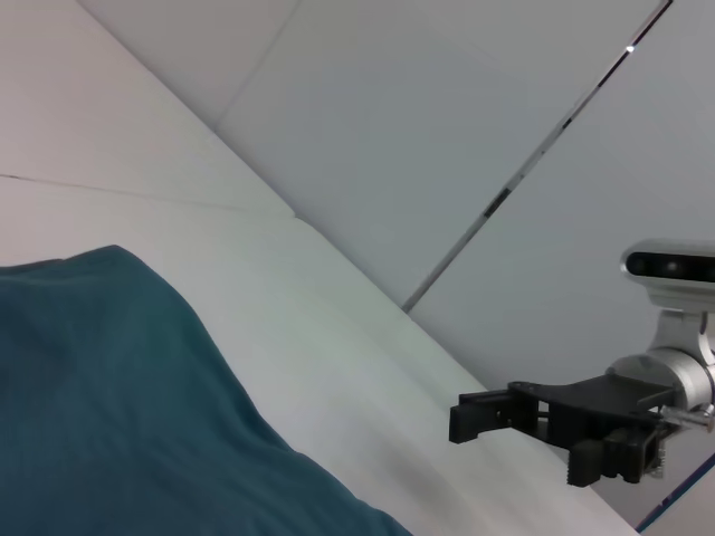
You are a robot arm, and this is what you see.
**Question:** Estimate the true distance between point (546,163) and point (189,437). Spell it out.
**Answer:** Twenty-three inches

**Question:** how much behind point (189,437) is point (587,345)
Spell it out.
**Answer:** Seventeen inches

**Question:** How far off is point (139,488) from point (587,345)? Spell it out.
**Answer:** Twenty-four inches

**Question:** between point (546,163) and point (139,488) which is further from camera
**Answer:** Point (546,163)

